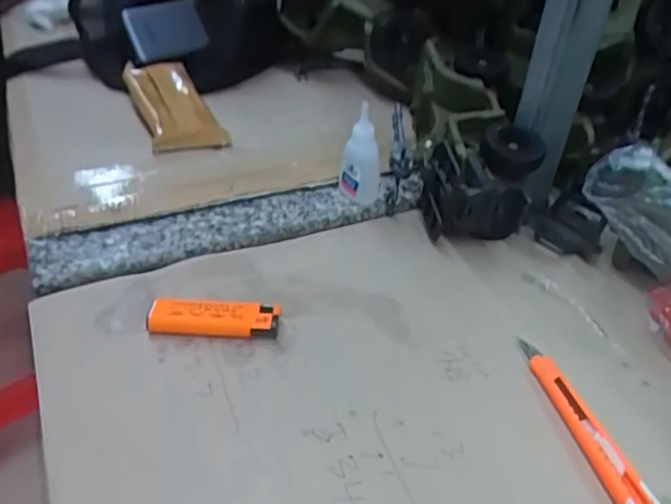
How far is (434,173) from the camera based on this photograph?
1.572 ft

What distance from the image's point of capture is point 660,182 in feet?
1.360

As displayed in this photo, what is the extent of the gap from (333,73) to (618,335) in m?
0.392

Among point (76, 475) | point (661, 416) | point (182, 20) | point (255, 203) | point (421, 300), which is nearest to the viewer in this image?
point (76, 475)

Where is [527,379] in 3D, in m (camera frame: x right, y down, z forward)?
(0.115, 0.076, 0.383)

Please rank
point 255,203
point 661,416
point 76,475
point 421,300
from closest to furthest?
1. point 76,475
2. point 661,416
3. point 421,300
4. point 255,203

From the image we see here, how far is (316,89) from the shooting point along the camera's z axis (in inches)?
25.54

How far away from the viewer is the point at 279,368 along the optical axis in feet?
1.269

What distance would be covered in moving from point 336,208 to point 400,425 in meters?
0.200

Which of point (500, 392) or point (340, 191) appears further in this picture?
point (340, 191)

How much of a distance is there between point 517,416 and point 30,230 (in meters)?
0.357

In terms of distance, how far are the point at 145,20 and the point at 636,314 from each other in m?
0.504

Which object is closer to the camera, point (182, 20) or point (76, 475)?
point (76, 475)

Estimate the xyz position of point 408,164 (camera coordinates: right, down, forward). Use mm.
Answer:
(53, -64, 464)

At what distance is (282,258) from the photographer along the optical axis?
1.524 ft

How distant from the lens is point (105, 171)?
0.510 meters

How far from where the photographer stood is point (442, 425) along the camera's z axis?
36.2 centimetres

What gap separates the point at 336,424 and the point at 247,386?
2.29 inches

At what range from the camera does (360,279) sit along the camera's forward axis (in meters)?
0.446

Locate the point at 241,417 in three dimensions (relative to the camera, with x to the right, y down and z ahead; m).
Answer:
(-0.052, 0.092, 0.356)

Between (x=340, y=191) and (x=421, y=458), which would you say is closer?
(x=421, y=458)

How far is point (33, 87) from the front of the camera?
626 mm

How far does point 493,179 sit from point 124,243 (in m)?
0.267
